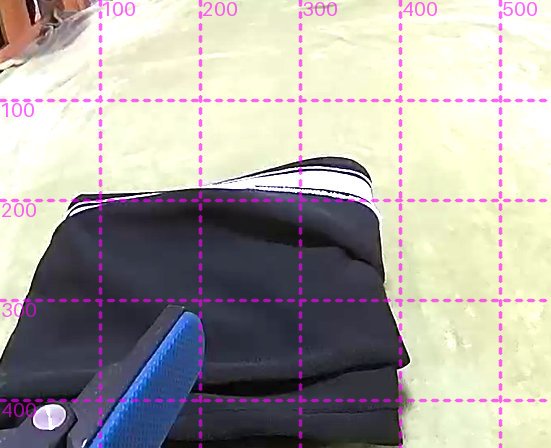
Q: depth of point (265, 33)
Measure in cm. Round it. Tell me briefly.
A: Point (265, 33) sits about 93 cm away.
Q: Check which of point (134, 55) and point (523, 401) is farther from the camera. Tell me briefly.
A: Point (134, 55) is the farther one.
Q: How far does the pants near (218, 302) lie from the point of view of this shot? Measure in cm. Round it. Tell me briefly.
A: That's 35 cm.
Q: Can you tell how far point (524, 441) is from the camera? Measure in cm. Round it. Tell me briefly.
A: Maybe 30 cm.
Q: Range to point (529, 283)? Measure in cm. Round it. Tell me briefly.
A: Estimated at 40 cm.
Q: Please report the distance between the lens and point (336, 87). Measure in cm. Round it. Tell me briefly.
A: Looks like 72 cm.
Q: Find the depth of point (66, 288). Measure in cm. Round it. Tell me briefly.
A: The depth is 41 cm.
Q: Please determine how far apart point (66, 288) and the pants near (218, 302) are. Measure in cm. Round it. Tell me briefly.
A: Estimated: 15 cm.
